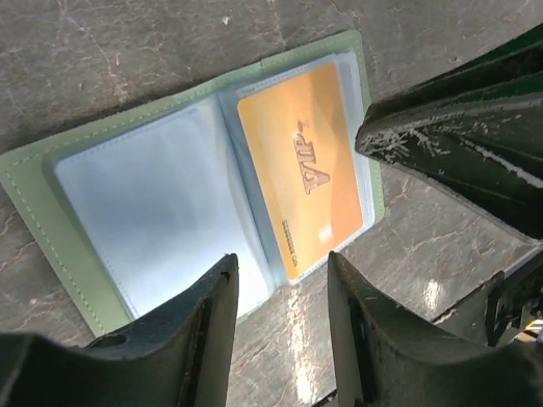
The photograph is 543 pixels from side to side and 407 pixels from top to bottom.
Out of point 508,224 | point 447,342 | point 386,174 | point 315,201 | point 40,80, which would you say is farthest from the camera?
point 386,174

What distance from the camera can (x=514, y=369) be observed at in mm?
33

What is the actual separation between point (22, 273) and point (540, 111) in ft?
0.588

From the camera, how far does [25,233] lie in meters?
0.136

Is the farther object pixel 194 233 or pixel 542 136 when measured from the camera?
pixel 194 233

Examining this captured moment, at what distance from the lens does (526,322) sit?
392mm

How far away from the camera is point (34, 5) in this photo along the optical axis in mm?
123

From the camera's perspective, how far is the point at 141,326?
8.4 centimetres

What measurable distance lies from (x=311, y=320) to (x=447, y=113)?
135 millimetres

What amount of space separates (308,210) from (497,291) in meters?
0.262

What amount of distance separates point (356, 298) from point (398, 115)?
8.3 centimetres

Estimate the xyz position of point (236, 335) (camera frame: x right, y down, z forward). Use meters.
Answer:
(-0.017, 0.065, 0.198)

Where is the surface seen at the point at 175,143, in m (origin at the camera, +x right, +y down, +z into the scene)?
(-0.036, -0.022, 0.155)

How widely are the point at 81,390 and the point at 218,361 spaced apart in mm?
65

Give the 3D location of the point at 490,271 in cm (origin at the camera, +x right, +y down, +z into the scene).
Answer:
(19.2, 6.0, 34.8)

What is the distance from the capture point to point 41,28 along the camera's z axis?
12.5 centimetres

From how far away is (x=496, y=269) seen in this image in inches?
13.93

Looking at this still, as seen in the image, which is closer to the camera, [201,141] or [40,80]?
[40,80]

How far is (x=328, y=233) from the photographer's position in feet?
0.649

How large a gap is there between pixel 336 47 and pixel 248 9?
4.9 centimetres

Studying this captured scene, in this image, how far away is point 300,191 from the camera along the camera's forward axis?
181 mm

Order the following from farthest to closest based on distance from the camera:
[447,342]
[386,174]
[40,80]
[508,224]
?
[386,174] → [508,224] → [40,80] → [447,342]

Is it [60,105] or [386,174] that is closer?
[60,105]
